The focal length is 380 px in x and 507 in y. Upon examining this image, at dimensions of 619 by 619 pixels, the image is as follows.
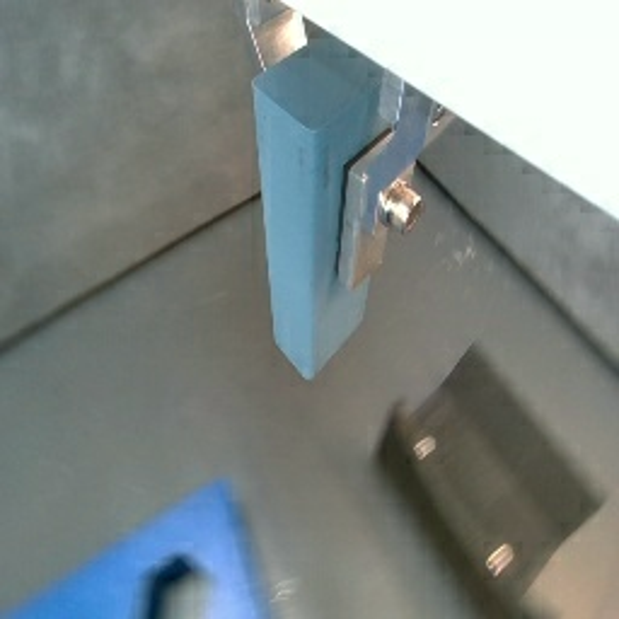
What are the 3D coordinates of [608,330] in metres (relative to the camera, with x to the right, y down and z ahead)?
(0.285, 0.012, 0.349)

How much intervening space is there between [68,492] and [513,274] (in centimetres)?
44.1

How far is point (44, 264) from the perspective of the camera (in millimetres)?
349

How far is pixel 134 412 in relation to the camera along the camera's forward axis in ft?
1.057

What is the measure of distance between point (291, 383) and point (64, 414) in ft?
0.639

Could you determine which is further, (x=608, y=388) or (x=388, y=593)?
(x=608, y=388)

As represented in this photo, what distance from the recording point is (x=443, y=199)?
1.468 ft

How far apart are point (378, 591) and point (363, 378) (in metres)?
0.128

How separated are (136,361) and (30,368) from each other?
0.311 ft

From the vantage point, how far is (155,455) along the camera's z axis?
30.6 centimetres

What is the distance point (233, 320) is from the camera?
1.200ft

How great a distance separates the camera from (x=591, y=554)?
0.918ft

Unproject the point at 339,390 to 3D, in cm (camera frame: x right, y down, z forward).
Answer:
(3.3, 5.2, 33.6)

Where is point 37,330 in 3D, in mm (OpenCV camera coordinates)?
(-252, 13, 357)

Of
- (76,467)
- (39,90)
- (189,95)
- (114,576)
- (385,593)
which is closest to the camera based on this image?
(114,576)

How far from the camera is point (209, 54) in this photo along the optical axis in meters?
0.392

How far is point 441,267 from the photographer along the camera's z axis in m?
0.401

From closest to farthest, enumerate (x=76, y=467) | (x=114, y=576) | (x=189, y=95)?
(x=114, y=576), (x=76, y=467), (x=189, y=95)

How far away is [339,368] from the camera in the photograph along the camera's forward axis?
13.58 inches

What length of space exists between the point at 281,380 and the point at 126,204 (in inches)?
8.03

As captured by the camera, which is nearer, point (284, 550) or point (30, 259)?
point (284, 550)

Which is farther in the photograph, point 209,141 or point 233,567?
point 209,141
